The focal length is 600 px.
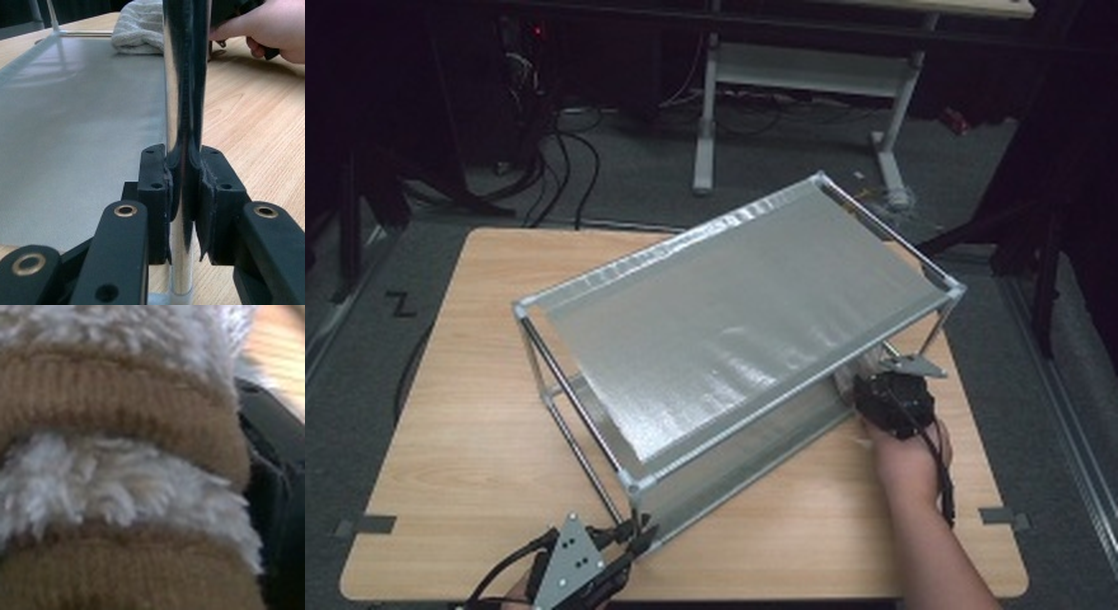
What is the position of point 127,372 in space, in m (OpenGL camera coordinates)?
(-0.003, 0.010, -0.072)

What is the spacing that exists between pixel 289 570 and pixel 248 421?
0.072 feet

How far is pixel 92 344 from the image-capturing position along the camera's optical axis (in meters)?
0.072

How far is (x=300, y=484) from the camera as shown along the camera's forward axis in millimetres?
79

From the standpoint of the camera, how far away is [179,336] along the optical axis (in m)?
0.075

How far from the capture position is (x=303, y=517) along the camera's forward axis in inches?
3.14

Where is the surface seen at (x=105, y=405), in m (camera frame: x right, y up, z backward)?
(-0.006, 0.006, -0.070)

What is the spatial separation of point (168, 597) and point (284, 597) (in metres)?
0.026

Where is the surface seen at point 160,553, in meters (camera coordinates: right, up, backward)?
(0.000, -0.010, -0.064)

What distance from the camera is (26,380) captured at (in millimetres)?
70

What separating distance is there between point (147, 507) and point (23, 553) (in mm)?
14

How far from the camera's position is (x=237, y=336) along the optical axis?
14.3cm

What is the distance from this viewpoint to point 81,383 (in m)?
0.070

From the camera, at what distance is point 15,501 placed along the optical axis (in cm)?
6.6

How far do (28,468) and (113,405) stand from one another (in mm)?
12

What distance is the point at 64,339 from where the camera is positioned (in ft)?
0.236
